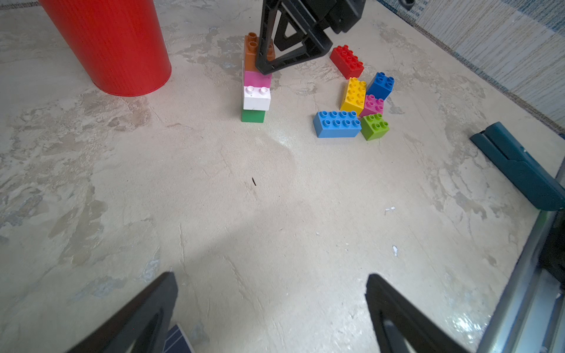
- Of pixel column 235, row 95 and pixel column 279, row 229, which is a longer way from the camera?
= pixel column 235, row 95
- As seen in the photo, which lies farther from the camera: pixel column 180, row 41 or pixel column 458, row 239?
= pixel column 180, row 41
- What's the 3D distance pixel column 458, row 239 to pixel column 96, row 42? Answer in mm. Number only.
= 492
